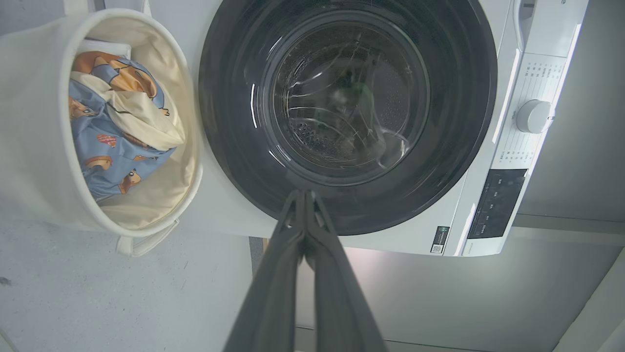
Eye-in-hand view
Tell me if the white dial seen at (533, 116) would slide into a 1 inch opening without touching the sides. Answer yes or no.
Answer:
no
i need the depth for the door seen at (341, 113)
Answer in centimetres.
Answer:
approx. 45.9 centimetres
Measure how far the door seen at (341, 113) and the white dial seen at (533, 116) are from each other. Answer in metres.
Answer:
approx. 0.324 metres
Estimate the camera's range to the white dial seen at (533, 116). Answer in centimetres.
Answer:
approx. 38.6 centimetres
